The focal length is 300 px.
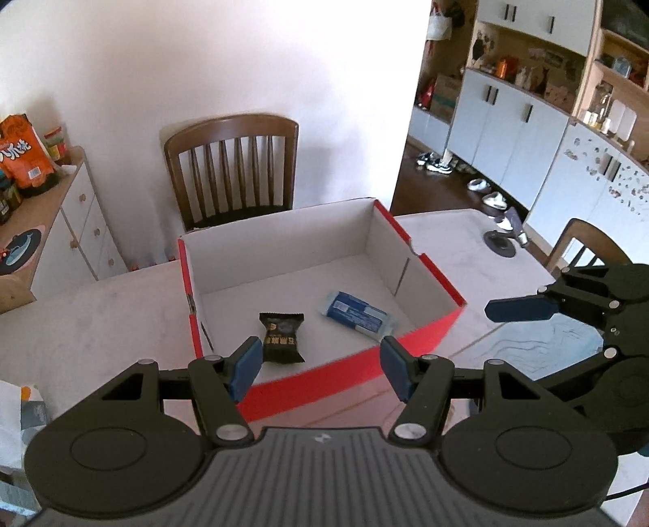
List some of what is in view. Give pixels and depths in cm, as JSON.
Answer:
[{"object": "red-sided box", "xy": [422, 333], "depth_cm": 29.6}, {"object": "pale bench", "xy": [102, 316], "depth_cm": 36.5}]

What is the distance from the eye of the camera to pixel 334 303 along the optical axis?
0.410 metres

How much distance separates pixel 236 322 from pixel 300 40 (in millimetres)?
926

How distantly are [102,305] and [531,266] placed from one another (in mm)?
806

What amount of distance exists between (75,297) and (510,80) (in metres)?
3.025

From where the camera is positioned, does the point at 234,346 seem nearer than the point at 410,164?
Yes

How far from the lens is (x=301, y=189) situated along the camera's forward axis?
1.241 m

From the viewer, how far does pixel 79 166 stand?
2.209 ft

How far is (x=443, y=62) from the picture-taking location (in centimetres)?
222.0

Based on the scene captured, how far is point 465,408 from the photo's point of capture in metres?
0.327

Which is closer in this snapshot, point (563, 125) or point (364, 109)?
point (364, 109)

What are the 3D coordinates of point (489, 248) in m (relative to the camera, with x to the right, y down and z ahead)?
(0.336, -0.046, 0.560)

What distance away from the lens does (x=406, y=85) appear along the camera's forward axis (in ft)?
3.565

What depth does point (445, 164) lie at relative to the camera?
101.98 inches

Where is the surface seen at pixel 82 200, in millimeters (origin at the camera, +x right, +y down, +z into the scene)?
(-767, -222, 701)

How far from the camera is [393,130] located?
1242 millimetres

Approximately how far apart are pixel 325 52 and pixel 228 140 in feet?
1.525

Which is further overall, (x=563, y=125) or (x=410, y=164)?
(x=410, y=164)
